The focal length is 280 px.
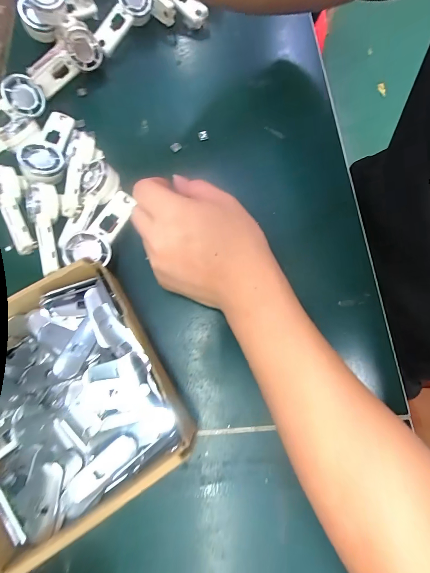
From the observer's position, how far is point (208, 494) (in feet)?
0.741

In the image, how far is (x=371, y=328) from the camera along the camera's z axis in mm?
259

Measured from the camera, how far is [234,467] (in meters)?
0.230

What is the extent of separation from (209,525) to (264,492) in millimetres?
50

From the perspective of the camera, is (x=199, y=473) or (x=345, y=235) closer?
(x=199, y=473)

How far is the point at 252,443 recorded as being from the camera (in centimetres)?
23.4

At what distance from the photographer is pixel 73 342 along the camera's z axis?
22.0 cm

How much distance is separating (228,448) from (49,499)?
13.2 cm

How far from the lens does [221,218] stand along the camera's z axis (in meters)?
0.224

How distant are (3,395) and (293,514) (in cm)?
24.5

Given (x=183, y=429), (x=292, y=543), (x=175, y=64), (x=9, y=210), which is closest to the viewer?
(x=183, y=429)

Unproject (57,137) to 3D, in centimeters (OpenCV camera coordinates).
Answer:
(-17.1, -16.1, 30.2)

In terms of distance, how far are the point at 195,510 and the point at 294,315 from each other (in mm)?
176

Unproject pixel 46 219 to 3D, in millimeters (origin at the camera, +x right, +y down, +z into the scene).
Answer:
(-163, -65, 270)

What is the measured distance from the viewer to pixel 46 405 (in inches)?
8.47

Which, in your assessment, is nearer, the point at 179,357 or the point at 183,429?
the point at 183,429

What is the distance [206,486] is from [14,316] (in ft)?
0.692

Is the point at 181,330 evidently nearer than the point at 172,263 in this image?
No

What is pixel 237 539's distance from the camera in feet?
0.710

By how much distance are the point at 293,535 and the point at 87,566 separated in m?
0.160

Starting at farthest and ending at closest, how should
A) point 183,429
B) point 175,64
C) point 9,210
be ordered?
1. point 175,64
2. point 9,210
3. point 183,429

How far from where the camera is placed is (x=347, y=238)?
276mm

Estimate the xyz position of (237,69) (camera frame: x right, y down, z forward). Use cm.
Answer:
(3.0, -28.5, 36.7)
